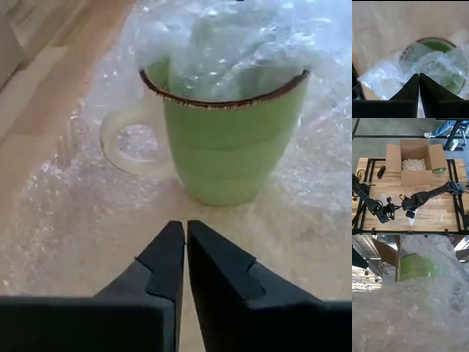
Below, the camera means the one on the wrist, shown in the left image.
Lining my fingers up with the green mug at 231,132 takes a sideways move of 1.2 inches right.
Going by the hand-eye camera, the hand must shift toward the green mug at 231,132 up.
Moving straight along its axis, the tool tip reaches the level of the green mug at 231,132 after 2.2 inches.
